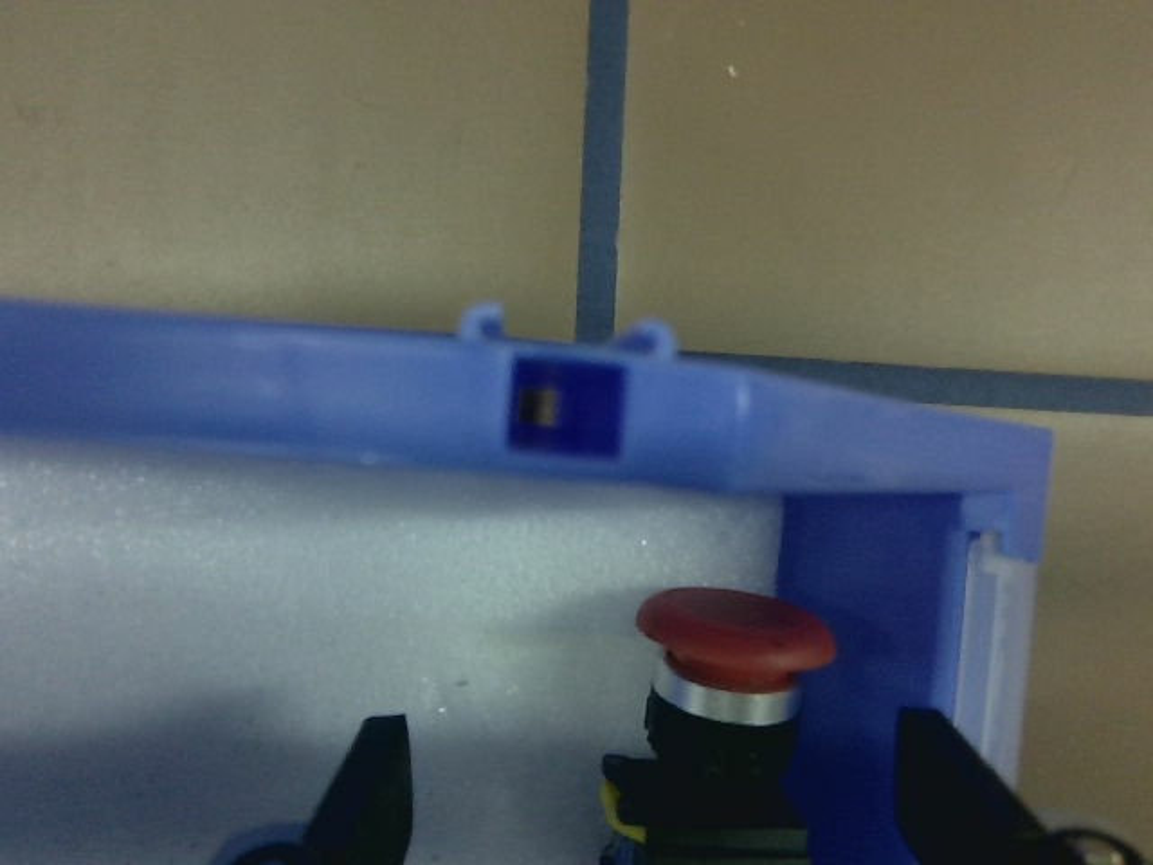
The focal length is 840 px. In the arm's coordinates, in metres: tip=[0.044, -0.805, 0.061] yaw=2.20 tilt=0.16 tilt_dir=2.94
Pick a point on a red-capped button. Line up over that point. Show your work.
Red-capped button: at (735, 676)
Going straight down, the gripper lands at: (635, 714)
Error right in the picture ≈ 0.017 m
Error up in the picture ≈ 0.011 m
Picture right, in the arm's axes = (cos(yaw), sin(yaw)) = (cos(2.20), sin(2.20)) = (-0.589, 0.808)
Picture up, in the arm's axes = (-sin(yaw), cos(yaw)) = (-0.808, -0.589)
Move = error right × picture right + error up × picture up = 0.017 × (-0.589, 0.808) + 0.011 × (-0.808, -0.589) = (-0.019, 0.007) m
New position = tip + move = (0.044, -0.805) + (-0.019, 0.007) = (0.025, -0.798) m
Distance to move = √((-0.019)² + 0.007²) = 0.02025 m
Already lined up (within 0.02 m)? 0.02025 ≥ 0.02, so no
